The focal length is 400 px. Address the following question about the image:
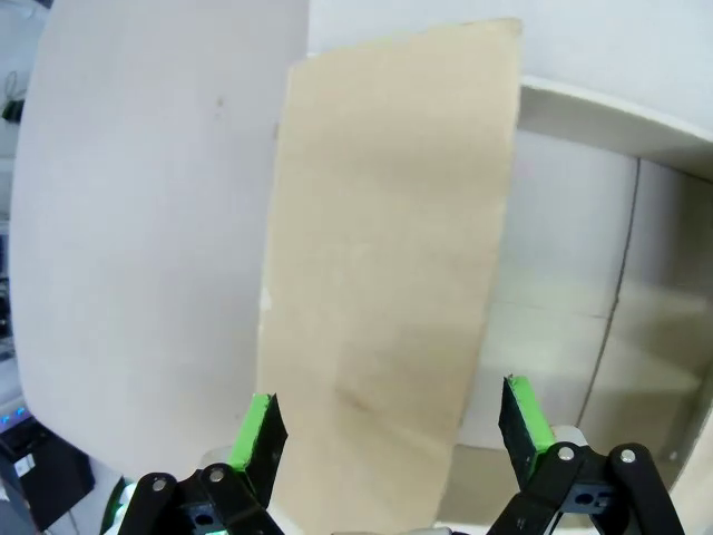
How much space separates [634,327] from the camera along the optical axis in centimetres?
30.2

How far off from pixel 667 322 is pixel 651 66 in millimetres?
247

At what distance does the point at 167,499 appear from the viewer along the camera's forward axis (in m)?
0.084

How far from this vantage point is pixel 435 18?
279 mm

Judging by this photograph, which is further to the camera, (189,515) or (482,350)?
(482,350)

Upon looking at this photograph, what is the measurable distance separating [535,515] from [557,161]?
0.287m

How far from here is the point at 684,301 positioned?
0.297 metres

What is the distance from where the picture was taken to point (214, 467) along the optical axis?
9.6 centimetres

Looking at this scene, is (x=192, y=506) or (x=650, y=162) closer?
(x=192, y=506)

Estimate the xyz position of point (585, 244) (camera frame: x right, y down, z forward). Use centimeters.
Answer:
(19.6, -2.6, 29.3)

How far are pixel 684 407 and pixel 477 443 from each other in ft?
0.827

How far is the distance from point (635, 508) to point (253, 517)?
9.3 cm

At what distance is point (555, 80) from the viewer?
27.8 cm

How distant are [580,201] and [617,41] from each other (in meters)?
0.167

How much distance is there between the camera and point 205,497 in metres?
0.089

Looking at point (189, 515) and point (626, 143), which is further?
point (626, 143)

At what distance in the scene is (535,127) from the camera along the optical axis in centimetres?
27.1

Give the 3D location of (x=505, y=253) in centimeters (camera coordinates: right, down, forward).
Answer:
(12.1, -1.7, 29.5)

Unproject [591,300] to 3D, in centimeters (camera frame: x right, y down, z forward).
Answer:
(20.6, 2.0, 29.9)

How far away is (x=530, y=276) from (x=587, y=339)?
0.082 meters

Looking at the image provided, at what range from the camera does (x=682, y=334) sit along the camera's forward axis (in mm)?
302
